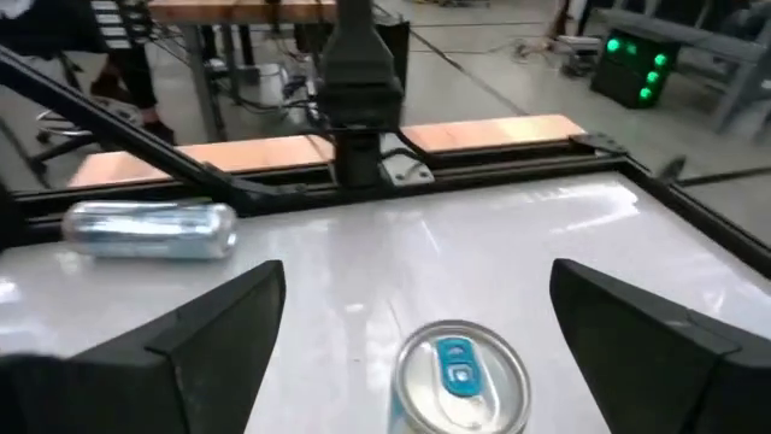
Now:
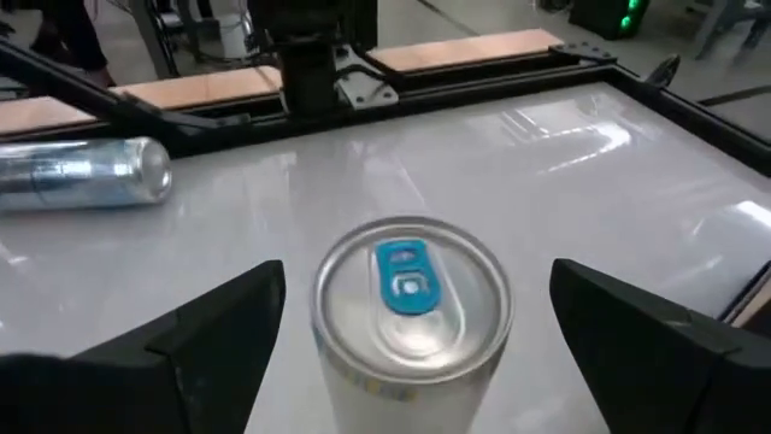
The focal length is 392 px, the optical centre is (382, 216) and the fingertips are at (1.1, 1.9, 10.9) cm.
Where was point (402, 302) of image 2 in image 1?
[456, 387]
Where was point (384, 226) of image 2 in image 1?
[440, 325]
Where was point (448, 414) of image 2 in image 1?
out of view
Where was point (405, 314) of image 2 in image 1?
[458, 395]
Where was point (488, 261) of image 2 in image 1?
[514, 359]
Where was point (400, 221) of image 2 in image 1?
[451, 322]
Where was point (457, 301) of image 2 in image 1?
[493, 389]
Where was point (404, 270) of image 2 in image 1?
[456, 362]
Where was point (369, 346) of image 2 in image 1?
[435, 417]
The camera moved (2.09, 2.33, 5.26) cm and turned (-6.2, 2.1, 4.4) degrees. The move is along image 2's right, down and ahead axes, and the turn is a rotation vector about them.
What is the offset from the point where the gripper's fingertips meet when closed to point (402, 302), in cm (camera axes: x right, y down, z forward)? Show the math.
Match in image 1: (456, 387)
Lens distortion: small
With the camera's turn undone = (456, 387) rotated by (6.2, -2.1, -4.4) degrees = (449, 332)
Disparity in x = 449 - 402 = 47 px
Pixels from centre = 449 - 382 = 67 px
Depth = (focal length * move right - pixels from centre * move ahead) / disparity = (392 * 2.09 - 67 * 5.26) / 47 = (819.28 - 352.42) / 47 = 466.86 / 47 = 9.9 cm
Right of the camera = (x - centre x) * depth / focal length = (402 - 382) * 9.9 / 392 = 0.5 cm
Down from the camera = (y - centre y) * depth / focal length = (302 - 216) * 9.9 / 392 = 2.2 cm
From the fingertips = (right, down, depth) - fingertips = (0.5, 2.2, 9.9) - (1.1, 1.9, 10.9) = (-0.6, 0.3, -1.0) cm
Would the fingertips close on that exact spot? yes
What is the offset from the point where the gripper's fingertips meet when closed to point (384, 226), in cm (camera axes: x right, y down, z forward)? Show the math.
Match in image 1: (440, 325)
Lens distortion: small
With the camera's turn undone = (440, 325) rotated by (6.2, -2.1, -4.4) degrees = (431, 276)
Disparity in y = 276 - 226 = 50 px
Pixels from centre = 276 - 216 = 60 px
Depth = (focal length * move down - pixels from centre * move ahead) / disparity = (392 * 2.33 - 60 * 5.26) / 50 = (913.36 - 315.6) / 50 = 597.76 / 50 = 12.0 cm
Right of the camera = (x - centre x) * depth / focal length = (384 - 382) * 12.0 / 392 = 0.1 cm
Down from the camera = (y - centre y) * depth / focal length = (226 - 216) * 12.0 / 392 = 0.3 cm
From the fingertips = (right, down, depth) - fingertips = (0.1, 0.3, 12.0) - (1.1, 1.9, 10.9) = (-1.0, -1.6, 1.1) cm
Would the fingertips close on that exact spot? maybe
